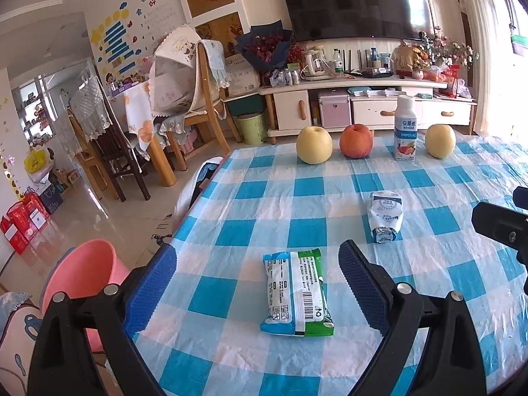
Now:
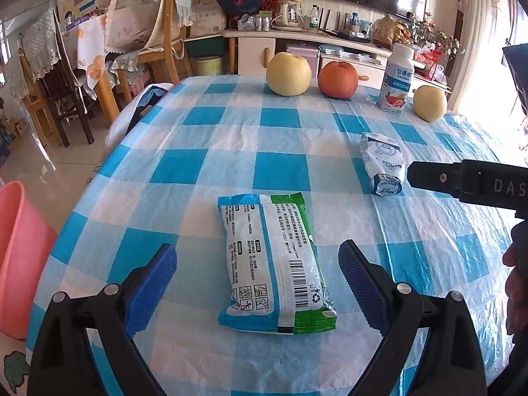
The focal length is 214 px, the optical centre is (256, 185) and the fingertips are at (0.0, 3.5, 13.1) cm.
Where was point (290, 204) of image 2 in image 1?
[309, 257]
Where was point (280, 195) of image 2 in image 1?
[304, 251]
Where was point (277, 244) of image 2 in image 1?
[297, 282]
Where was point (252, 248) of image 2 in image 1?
[282, 285]
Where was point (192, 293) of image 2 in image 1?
[245, 314]
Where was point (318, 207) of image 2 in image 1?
[331, 257]
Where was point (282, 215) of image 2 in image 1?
[303, 264]
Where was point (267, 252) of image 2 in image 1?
[290, 287]
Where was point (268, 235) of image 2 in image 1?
[292, 277]
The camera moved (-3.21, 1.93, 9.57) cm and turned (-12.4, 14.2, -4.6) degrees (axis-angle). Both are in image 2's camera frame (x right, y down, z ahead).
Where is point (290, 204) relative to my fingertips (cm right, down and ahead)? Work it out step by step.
Same point in image 1: (309, 257)
Lens distortion: too large to triangulate
Depth ≈ 17.2 cm
Right of the camera = (x − centre x) × depth ÷ focal length = (290 − 256) × 17.2 ÷ 214 = 2.7 cm
Down from the camera = (y − centre y) × depth ÷ focal length = (204 − 185) × 17.2 ÷ 214 = 1.5 cm
Offset = (right, down, depth) − fingertips = (2.7, 1.5, 17.2) − (0.0, 3.5, 13.1) = (2.7, -2.0, 4.1) cm
Would closing now pinch that exact spot? no
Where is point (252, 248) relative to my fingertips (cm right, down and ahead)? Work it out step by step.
Same point in image 1: (282, 285)
Lens distortion: small
With the camera's turn undone = (282, 285) rotated by (12.4, -14.2, 4.6) degrees = (223, 233)
Parallax in x = 223 − 252 = -29 px
Pixels from centre = 223 − 256 = -33 px
Depth = (focal length × move right − pixels from centre × move ahead) ÷ parallax = (214 × (-3.21) − (-33) × 9.57) ÷ (-29) = (-686.94 − (-315.81)) ÷ (-29) = -371.13 ÷ (-29) = 12.8 cm
Right of the camera = (x − centre x) × depth ÷ focal length = (252 − 256) × 12.8 ÷ 214 = -0.2 cm
Down from the camera = (y − centre y) × depth ÷ focal length = (248 − 185) × 12.8 ÷ 214 = 3.8 cm
Offset = (right, down, depth) − fingertips = (-0.2, 3.8, 12.8) − (0.0, 3.5, 13.1) = (-0.2, 0.3, -0.3) cm
Would closing now pinch that exact spot? yes
